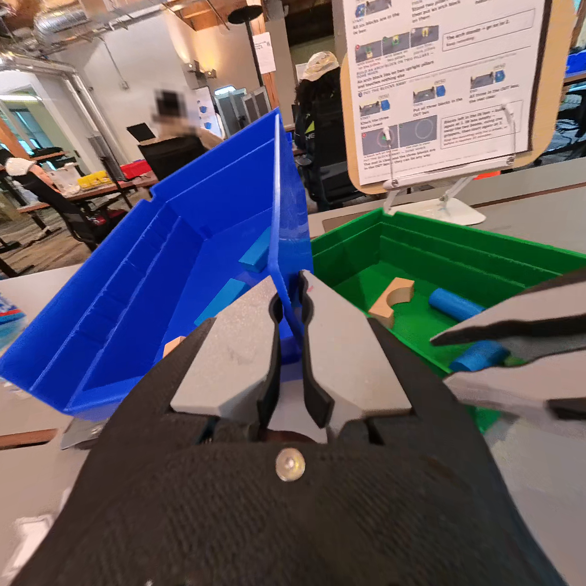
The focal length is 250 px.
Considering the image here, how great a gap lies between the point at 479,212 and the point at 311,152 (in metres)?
1.530

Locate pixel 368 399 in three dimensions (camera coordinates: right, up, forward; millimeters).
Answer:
(20, -29, 66)

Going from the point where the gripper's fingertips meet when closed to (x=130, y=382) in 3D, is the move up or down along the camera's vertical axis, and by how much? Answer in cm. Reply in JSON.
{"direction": "down", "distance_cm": 7.6}

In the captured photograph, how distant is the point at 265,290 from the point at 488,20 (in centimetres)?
57.4

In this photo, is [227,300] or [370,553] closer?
[370,553]

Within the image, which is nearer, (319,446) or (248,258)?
(319,446)

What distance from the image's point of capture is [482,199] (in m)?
0.604

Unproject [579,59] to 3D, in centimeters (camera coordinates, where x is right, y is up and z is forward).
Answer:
(230.3, 188.1, 197.6)

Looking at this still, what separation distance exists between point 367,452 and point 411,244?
0.401 meters

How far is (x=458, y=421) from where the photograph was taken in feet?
0.202

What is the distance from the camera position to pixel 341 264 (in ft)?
1.392

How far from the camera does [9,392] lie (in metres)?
0.413

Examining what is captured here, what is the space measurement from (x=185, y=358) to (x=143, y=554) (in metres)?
0.045

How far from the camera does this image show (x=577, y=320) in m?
0.137

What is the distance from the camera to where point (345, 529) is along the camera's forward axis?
0.137 ft

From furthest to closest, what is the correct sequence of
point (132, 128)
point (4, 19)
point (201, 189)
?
point (4, 19), point (132, 128), point (201, 189)

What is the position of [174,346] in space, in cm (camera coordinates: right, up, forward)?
(-10.2, -4.6, 21.2)

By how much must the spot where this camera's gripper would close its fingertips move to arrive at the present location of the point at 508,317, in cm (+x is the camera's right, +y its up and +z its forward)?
(14.3, -3.0, 1.0)

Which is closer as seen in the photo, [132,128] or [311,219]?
[311,219]

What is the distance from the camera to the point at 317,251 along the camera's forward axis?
389 mm

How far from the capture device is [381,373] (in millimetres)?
74

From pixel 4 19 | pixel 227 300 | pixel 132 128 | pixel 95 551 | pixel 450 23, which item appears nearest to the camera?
pixel 95 551

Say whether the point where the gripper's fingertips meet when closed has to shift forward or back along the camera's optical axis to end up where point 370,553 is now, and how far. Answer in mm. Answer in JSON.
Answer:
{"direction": "back", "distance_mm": 113}

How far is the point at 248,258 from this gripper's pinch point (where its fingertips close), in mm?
132

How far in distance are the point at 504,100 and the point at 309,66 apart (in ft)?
5.609

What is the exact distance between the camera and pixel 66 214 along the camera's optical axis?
231.6 centimetres

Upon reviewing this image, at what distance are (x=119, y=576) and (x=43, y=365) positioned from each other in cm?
21.0
